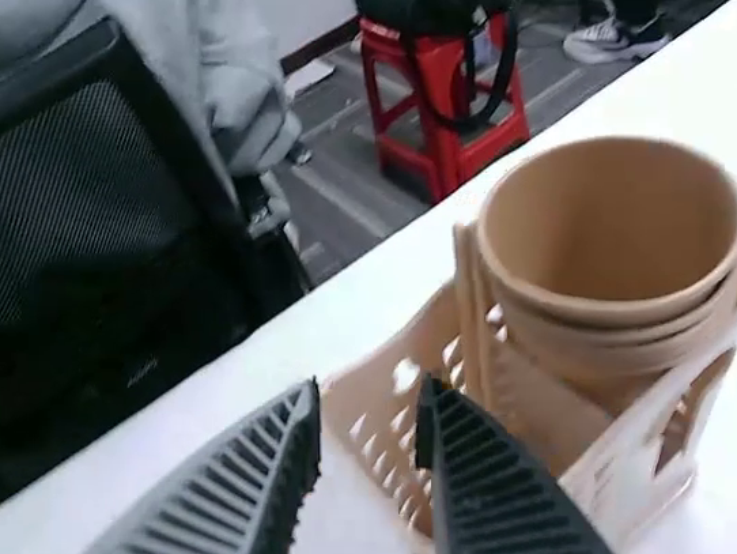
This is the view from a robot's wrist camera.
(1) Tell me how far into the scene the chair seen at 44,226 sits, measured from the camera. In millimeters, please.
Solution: 564
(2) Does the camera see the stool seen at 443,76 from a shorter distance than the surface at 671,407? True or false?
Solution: false
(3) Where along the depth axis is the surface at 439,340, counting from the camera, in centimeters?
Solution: 23.8
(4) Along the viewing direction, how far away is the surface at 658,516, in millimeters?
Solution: 298
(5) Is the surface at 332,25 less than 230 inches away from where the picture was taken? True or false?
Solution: true
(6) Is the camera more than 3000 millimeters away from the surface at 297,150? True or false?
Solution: false
